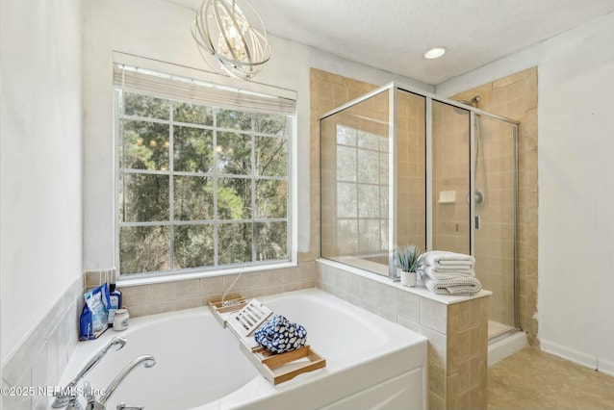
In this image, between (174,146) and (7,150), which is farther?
(174,146)

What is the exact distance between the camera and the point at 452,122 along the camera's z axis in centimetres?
234

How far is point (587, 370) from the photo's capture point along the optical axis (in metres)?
2.11

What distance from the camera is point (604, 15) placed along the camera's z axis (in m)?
2.08

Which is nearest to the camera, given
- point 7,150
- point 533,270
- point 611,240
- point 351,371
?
point 7,150

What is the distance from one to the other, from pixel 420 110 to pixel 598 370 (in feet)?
7.45

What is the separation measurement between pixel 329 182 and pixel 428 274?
1.14 metres

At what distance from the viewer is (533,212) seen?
2.49m

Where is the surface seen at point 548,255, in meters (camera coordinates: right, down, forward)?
(1.98, 0.42, 2.39)

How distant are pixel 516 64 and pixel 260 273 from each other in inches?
114

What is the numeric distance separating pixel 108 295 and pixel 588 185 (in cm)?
337

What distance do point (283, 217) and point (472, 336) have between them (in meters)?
1.55

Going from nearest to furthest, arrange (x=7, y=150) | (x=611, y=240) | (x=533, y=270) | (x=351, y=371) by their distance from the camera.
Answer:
(x=7, y=150) < (x=351, y=371) < (x=611, y=240) < (x=533, y=270)

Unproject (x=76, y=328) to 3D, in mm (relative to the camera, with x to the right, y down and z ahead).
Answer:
(-1209, 648, 1521)

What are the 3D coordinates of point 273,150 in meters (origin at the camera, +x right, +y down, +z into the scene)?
(-0.28, -0.46, 2.44)

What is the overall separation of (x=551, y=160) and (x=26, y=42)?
324 cm

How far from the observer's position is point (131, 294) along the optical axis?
1826mm

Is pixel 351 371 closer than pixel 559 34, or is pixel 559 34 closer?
pixel 351 371

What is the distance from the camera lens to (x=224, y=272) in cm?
213

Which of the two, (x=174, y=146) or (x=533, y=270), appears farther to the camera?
(x=533, y=270)

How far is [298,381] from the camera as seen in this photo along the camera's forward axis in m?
1.20

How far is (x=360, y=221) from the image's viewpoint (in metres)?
2.28

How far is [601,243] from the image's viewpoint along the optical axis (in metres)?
2.11
